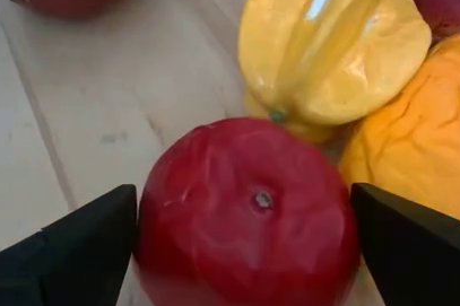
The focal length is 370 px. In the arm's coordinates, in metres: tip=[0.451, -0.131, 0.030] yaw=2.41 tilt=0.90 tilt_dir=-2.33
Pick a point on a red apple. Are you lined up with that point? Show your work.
Red apple: at (249, 211)
Going straight down, the gripper lands at: (248, 200)
Error right in the image ≈ -0.003 m
Error up in the image ≈ -0.010 m
Image right, in the arm's axes = (cos(yaw), sin(yaw)) = (cos(2.41), sin(2.41)) = (-0.744, 0.668)
Image up, in the arm's axes = (-sin(yaw), cos(yaw)) = (-0.668, -0.744)
Move = error right * image right + error up * image up = -0.003 * (-0.744, 0.668) + (-0.010) * (-0.668, -0.744) = (0.009, 0.005) m
Target = tip + move = (0.451, -0.131) + (0.009, 0.005) = (0.460, -0.126) m
Length of the move = sqrt(0.009^2 + 0.005^2) = 0.010 m
Lined up (within 0.02 m)? 0.010 < 0.02, so yes
